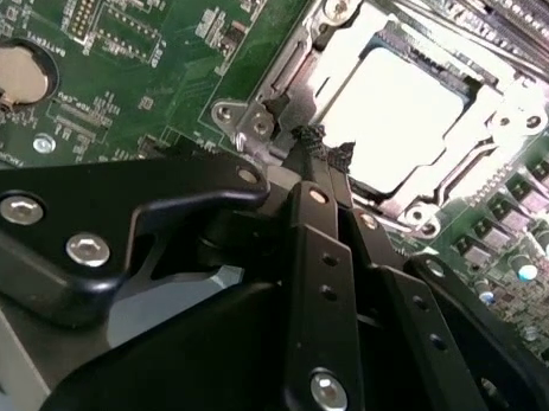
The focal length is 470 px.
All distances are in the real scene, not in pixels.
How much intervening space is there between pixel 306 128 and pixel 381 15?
4.2 cm

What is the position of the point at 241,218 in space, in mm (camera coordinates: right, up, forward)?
(-7, -3, 107)

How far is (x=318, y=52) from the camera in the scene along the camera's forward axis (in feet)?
0.48

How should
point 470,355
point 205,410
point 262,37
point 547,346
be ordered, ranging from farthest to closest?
point 547,346 → point 262,37 → point 470,355 → point 205,410

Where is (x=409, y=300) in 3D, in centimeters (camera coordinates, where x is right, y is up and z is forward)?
(2.6, -1.8, 9.1)

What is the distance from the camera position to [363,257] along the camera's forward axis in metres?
0.11

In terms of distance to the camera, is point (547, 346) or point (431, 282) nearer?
point (431, 282)

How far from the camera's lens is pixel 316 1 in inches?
5.53

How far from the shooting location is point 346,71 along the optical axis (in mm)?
149

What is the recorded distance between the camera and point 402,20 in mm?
144

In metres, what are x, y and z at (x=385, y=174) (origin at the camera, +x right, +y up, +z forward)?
(0.040, 0.011, 0.170)

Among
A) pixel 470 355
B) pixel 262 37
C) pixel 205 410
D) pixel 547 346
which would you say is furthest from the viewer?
pixel 547 346

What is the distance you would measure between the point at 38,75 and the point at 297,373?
0.456 feet

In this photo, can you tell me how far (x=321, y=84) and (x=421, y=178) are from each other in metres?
0.05

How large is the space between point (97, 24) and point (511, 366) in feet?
0.49

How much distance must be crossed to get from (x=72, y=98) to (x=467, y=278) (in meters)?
0.17

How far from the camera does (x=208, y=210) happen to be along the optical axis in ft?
0.34

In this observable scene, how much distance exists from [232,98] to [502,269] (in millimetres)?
136

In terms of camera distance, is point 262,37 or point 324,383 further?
point 262,37

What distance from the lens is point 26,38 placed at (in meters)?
0.15

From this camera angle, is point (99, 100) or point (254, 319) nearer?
point (254, 319)

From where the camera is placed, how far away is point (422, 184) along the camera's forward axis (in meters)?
0.17

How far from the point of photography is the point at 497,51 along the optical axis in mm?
150
